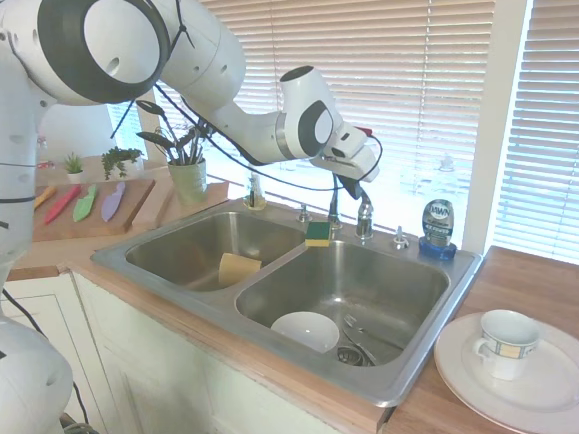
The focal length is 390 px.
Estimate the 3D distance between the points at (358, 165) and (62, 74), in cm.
53.8
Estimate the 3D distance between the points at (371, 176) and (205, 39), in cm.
43.8
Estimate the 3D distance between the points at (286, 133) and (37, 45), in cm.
39.7
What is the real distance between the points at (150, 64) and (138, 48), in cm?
1.8
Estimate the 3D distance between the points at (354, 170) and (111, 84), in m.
0.544
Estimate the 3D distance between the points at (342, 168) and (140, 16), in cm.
55.3
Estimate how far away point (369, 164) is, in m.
0.802
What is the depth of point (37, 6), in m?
0.337
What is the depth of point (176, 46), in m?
0.448
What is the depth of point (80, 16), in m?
0.318
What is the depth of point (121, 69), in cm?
34.5
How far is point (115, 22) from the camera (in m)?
0.331
